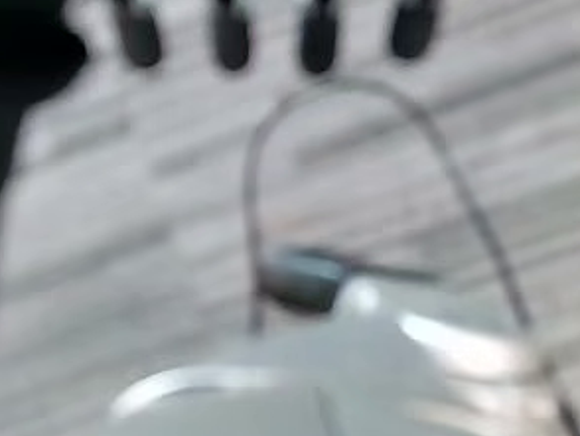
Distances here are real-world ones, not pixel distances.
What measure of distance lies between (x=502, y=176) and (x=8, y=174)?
1.771 ft

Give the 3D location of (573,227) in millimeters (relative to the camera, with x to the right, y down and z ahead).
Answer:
(268, 8, 595)

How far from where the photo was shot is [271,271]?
0.628 metres

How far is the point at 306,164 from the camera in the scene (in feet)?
2.035

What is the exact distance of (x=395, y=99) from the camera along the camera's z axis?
60.6 cm

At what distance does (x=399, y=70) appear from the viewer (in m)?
0.604

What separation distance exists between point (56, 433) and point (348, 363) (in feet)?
1.458

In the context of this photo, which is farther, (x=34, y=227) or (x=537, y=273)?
(x=34, y=227)

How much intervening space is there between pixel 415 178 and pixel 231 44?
0.480 m

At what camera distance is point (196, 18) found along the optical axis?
0.629 m

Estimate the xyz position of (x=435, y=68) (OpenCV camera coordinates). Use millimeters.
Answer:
(142, -148, 600)

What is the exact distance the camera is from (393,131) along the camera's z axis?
0.608m

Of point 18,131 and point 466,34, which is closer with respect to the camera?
point 18,131

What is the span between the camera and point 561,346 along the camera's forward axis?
0.604 meters

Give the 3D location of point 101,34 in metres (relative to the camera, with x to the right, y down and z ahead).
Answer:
(-0.199, -0.194, 0.642)

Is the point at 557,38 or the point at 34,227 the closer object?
the point at 557,38

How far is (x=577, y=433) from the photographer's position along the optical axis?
609mm

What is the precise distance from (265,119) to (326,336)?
29.4 cm

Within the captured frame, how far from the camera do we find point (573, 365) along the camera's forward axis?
0.604 meters

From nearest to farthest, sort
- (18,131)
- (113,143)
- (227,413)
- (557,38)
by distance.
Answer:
(18,131)
(227,413)
(557,38)
(113,143)

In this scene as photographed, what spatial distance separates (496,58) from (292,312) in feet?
1.047

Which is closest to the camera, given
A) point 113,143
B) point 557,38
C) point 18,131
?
point 18,131

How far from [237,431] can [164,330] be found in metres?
0.391
